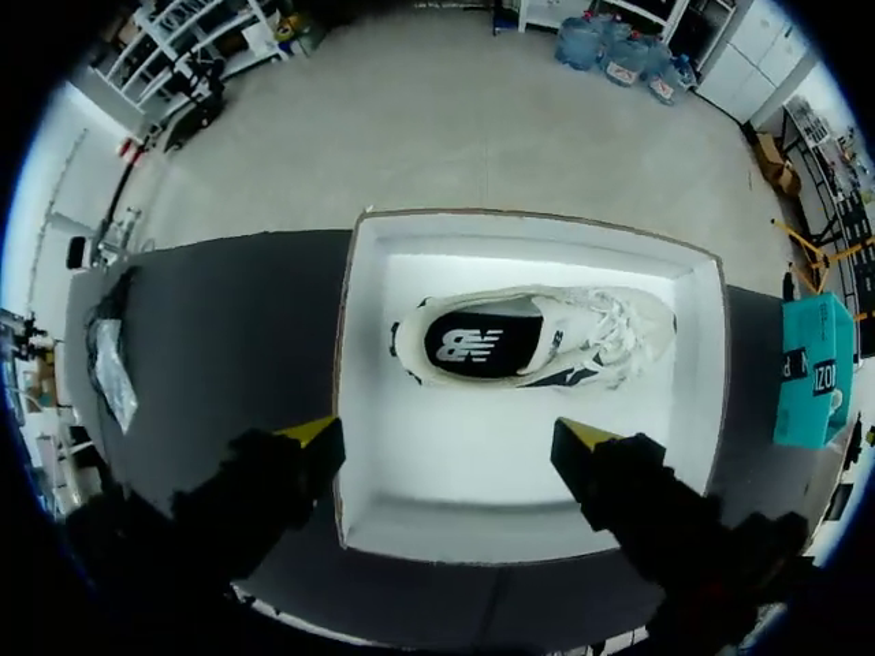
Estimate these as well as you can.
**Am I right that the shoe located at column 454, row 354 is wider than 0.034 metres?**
Yes

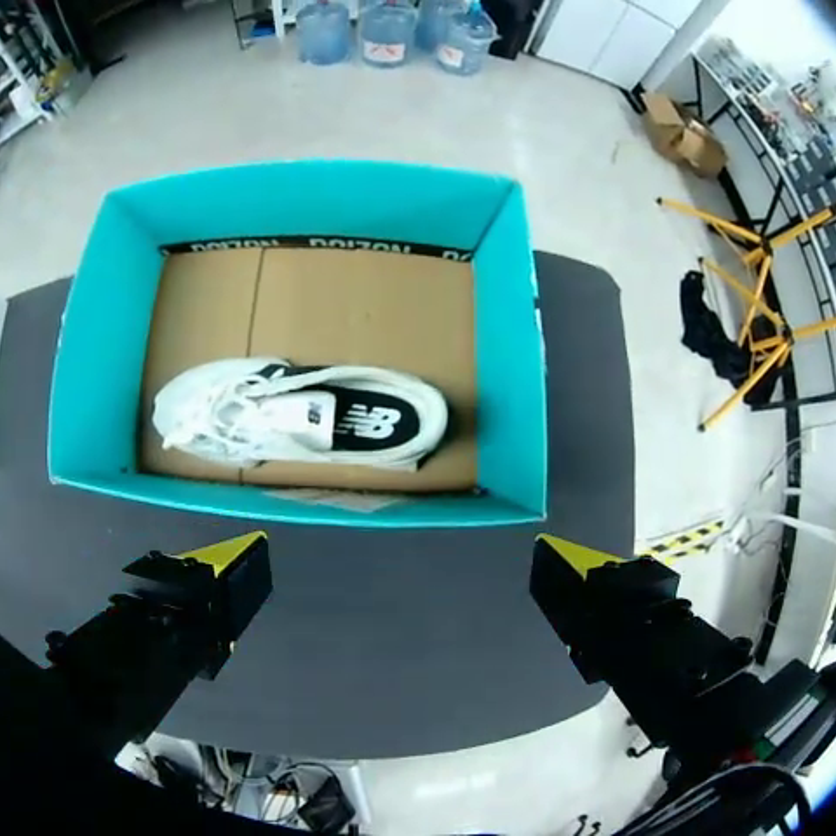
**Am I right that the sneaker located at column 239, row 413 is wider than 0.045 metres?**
Yes

